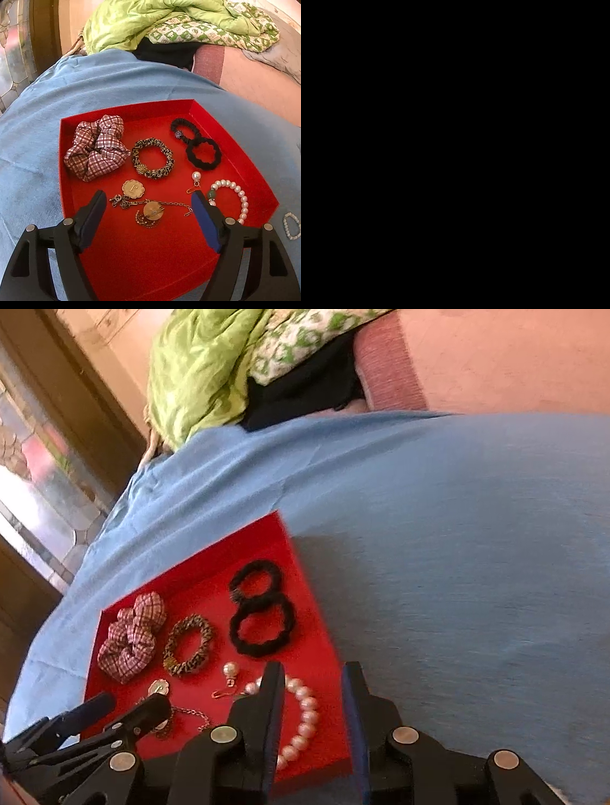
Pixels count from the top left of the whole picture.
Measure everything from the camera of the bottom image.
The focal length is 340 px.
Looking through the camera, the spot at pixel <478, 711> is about 152 millimetres away.
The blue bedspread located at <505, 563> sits 211 millimetres from the camera.
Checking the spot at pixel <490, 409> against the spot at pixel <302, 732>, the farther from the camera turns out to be the spot at pixel <490, 409>.
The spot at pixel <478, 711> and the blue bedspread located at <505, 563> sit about 113 millimetres from each other.
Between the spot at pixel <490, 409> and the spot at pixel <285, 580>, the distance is 380 millimetres.
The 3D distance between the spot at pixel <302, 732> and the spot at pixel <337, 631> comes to 80 millimetres.
